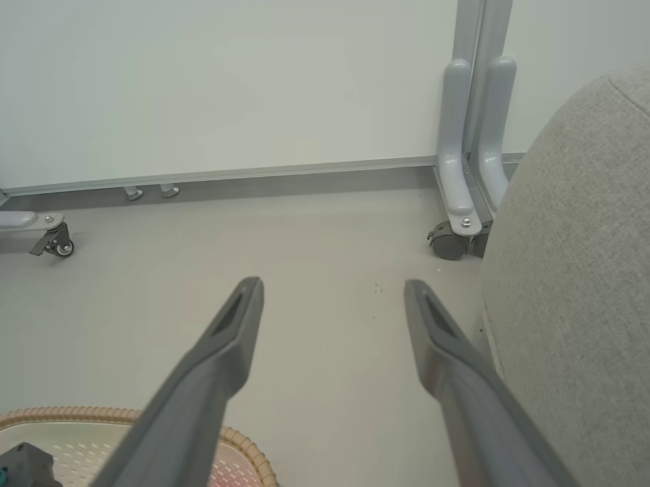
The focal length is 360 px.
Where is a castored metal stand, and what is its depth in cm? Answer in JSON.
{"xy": [475, 89], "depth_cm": 55.7}
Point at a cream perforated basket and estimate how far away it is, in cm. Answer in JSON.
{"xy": [77, 433], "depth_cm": 30.5}
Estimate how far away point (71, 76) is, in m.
0.588
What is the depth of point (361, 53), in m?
0.542
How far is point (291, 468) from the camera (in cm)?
38.1
